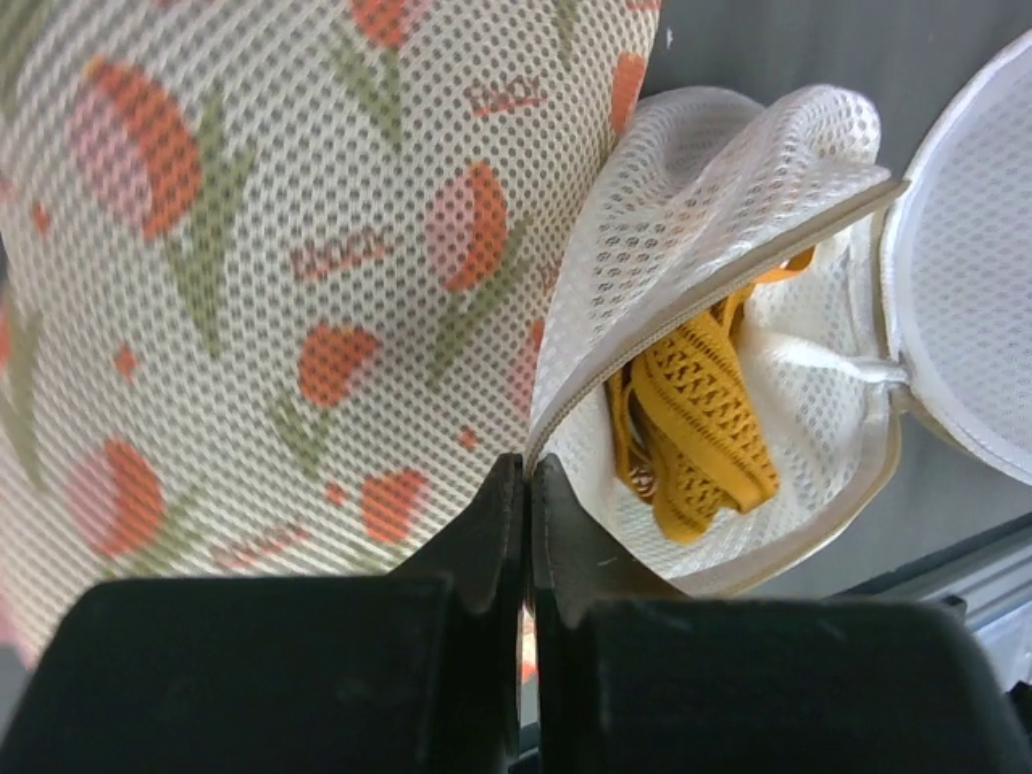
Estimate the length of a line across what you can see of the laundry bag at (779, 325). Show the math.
Real span ≈ 14.5 cm
Endpoints: (779, 100), (779, 570)
Span in the image = 570 - 100 = 470 px
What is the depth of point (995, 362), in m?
0.225
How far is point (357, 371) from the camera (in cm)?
14.9
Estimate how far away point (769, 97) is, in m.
0.265
